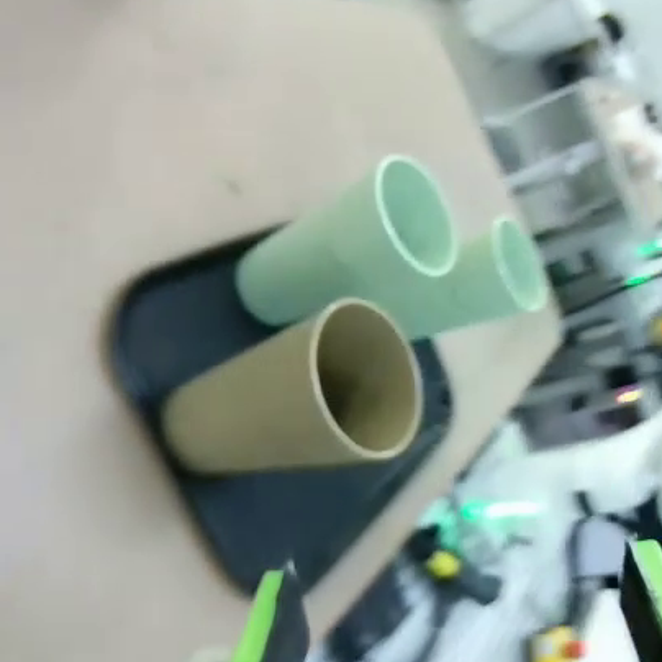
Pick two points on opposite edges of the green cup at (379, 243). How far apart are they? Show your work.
Physical span: about 16.7 cm
Edge pixels: (264, 322), (443, 201)
Apparent span = sqrt((443 - 264)^2 + (322 - 201)^2) = 216 px
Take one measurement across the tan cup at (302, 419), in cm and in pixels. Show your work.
Physical span: about 7.2 cm
Edge pixels: (262, 345), (327, 464)
Apparent span = sqrt((327 - 262)^2 + (464 - 345)^2) = 136 px
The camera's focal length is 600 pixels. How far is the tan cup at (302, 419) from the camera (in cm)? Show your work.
Depth = focal length * physical span / apparent span = 600 * 7.2 / 136 = 31.8 cm
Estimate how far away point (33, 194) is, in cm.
32.1
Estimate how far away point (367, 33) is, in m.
0.695
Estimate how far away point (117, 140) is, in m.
0.381
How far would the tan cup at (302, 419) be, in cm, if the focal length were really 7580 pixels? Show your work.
Depth = focal length * physical span / apparent span = 7580 * 7.2 / 136 = 401.3 cm
